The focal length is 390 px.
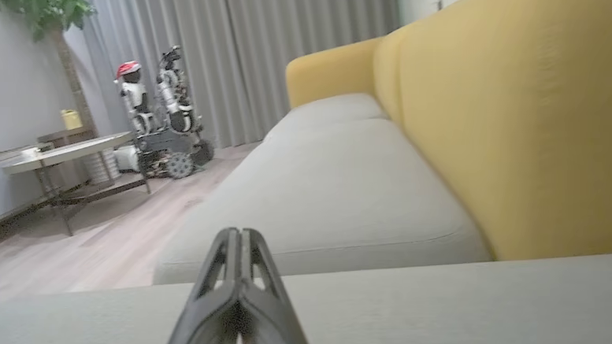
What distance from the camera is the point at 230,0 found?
358.6cm

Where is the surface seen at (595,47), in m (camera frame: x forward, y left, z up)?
(0.479, -0.307, 0.132)

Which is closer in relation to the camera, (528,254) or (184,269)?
(528,254)

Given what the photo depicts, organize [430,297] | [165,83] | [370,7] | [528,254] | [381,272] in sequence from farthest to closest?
[370,7]
[165,83]
[528,254]
[381,272]
[430,297]

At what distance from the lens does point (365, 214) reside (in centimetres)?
67.6

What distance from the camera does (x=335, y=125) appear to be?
1.579m

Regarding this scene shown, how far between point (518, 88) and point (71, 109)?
3602 millimetres

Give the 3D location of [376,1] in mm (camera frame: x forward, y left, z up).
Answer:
(3495, -566, 1405)

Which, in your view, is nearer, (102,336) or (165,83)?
(102,336)

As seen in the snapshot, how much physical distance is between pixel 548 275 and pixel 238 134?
3.617 metres

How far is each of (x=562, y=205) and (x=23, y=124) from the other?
333.6 centimetres

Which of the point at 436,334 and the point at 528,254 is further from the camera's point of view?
the point at 528,254

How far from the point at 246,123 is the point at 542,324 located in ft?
11.970

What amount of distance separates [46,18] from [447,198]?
346.1 centimetres

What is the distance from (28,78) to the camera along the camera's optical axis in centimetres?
285.3

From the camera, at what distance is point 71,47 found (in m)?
3.428

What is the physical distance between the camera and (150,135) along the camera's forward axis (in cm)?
306.1

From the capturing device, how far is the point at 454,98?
79.3 centimetres

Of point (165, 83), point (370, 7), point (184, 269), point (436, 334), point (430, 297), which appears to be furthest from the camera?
point (370, 7)

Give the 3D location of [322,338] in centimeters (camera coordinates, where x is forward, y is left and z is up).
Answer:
(33.5, -1.5, -14.6)

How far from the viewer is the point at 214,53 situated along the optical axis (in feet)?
12.156

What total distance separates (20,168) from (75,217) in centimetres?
52.8

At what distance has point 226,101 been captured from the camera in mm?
3805
